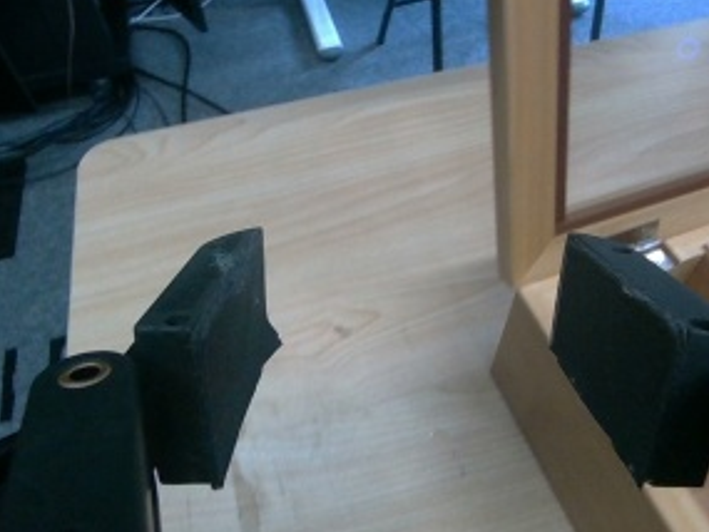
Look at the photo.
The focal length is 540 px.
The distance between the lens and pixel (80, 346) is 28.6 cm.
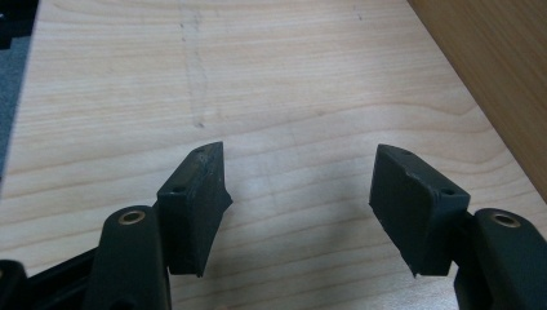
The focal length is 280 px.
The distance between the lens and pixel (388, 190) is 8.5 cm.
